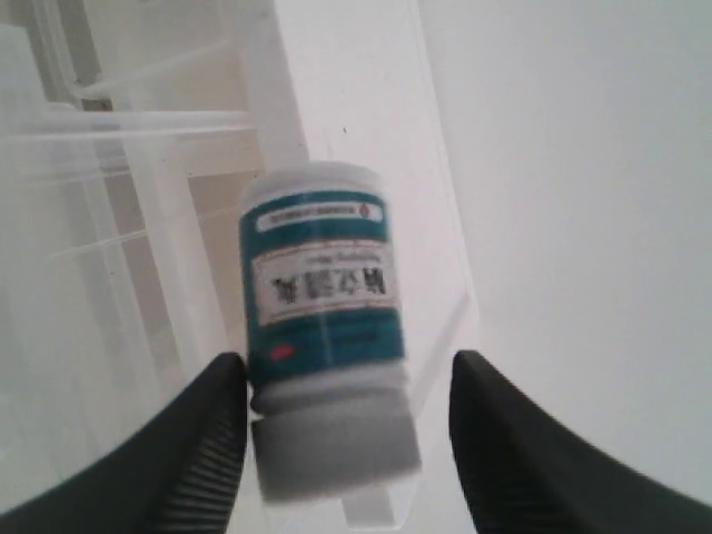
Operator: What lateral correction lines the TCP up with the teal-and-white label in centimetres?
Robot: 0.6 to the left
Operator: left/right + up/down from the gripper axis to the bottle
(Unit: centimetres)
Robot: 0.5 to the left and 1.6 up
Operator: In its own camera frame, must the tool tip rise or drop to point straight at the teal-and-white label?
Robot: up
